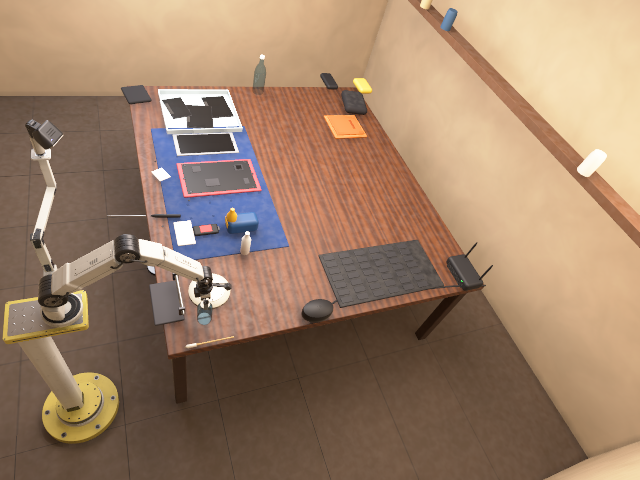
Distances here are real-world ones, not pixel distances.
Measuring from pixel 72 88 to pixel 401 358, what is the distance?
3.61 metres

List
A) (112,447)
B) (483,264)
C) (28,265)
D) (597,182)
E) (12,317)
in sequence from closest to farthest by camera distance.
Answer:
1. (12,317)
2. (597,182)
3. (112,447)
4. (28,265)
5. (483,264)

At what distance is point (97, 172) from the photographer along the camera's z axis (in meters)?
3.36

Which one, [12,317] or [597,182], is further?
[597,182]

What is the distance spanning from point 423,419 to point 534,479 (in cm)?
74.7

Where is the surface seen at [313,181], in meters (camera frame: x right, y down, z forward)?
(-0.042, -0.374, 2.733)

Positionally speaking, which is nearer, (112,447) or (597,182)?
(597,182)

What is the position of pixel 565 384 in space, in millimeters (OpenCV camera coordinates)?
(1654, 974, 2883)

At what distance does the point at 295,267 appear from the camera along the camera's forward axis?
227.8cm

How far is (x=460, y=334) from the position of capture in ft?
10.43

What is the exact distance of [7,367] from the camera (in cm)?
235.7

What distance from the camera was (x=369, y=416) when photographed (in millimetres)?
2641

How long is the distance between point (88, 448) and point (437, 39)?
3.78 meters

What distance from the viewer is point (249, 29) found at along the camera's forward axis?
12.859ft

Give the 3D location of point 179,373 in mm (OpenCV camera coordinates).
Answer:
(-694, 659, 2113)

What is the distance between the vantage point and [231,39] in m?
3.94

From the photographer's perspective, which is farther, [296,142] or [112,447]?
[296,142]

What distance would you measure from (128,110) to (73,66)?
0.53m

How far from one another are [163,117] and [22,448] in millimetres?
2000

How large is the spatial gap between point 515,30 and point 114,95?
11.193 feet

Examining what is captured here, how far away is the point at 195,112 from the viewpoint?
2.88m

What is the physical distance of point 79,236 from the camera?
9.747 feet

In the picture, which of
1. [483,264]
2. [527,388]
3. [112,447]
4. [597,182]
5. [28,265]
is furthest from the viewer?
[483,264]
